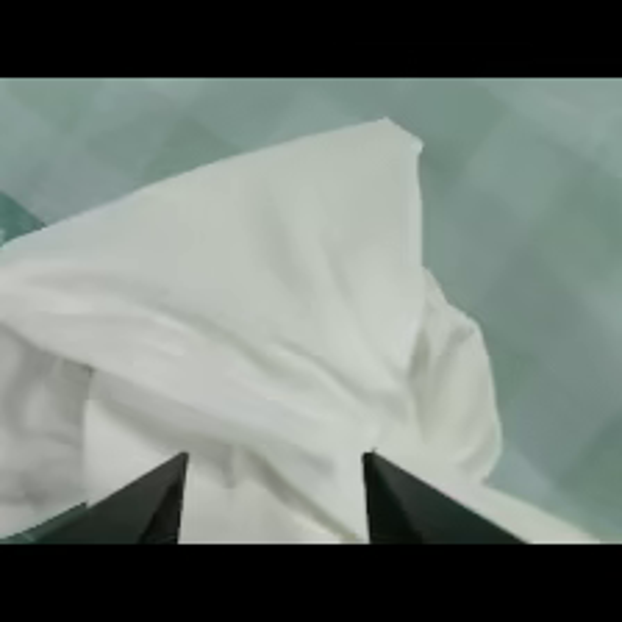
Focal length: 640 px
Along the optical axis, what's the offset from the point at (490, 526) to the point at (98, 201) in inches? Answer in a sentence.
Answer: It's 6.0 inches farther away.
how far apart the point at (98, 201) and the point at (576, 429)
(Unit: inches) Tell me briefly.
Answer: roughly 9.2 inches
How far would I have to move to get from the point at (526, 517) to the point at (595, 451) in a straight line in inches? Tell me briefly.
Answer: Approximately 1.6 inches.
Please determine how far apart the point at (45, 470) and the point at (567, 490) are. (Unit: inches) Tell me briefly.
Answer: Roughly 8.7 inches.
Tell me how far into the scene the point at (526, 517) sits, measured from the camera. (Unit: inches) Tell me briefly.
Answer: 11.1 inches or so.
